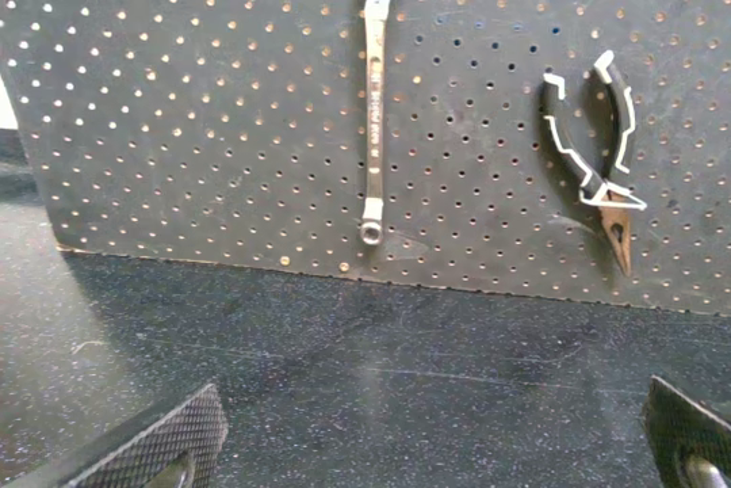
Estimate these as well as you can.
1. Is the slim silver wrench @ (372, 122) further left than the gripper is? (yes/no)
Yes.
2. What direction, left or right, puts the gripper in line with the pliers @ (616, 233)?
Right.
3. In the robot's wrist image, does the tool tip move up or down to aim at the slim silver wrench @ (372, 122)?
Up.
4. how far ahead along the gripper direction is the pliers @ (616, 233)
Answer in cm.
24.0 cm.
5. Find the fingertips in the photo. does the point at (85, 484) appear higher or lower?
Lower.
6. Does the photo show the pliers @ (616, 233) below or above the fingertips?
Above.
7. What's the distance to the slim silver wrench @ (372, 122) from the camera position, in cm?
31.8 cm.
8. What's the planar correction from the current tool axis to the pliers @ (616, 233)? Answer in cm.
Right: 13.1 cm, down: 6.7 cm.
